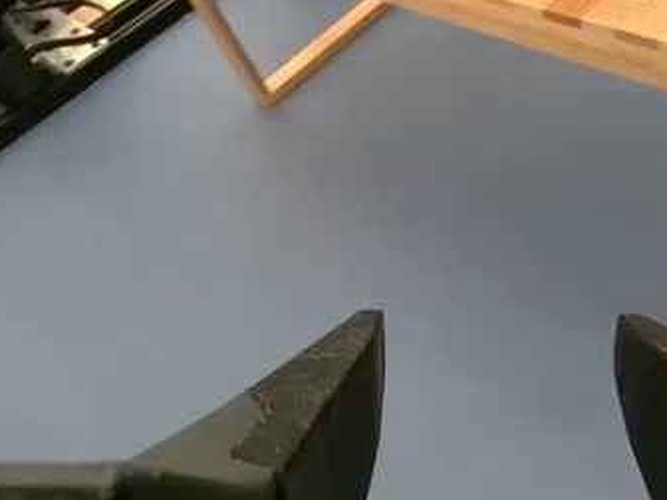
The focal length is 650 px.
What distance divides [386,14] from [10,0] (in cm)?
34.7

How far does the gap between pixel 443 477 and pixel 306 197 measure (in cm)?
22.4

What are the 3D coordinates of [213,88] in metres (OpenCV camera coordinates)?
(-0.104, -0.145, 0.597)

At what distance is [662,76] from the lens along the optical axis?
7.10 inches

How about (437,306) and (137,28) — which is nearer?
(437,306)

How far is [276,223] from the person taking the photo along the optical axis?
0.452 meters

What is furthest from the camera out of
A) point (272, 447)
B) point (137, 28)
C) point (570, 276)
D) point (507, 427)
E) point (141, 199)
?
point (137, 28)

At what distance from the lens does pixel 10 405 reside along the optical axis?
1.448 ft

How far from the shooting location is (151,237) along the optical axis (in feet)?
1.624

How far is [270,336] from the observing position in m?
0.392

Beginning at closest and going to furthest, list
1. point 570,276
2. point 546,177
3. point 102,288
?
point 570,276 < point 546,177 < point 102,288

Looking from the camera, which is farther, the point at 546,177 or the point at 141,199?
the point at 141,199

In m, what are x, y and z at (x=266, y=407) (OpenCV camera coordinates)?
(-0.007, 0.018, 0.074)

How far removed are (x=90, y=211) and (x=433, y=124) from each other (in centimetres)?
28.2

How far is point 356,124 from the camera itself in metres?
0.487

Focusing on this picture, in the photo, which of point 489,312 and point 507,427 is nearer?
point 507,427

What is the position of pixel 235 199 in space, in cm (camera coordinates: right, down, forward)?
(-6.8, -3.7, 48.5)

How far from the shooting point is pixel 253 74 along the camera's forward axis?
530 millimetres

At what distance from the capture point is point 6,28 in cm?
64.5

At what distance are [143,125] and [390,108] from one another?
0.237 metres

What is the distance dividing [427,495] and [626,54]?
0.694 ft

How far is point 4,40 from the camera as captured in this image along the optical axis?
64.9 centimetres

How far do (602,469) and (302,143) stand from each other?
1.052 ft
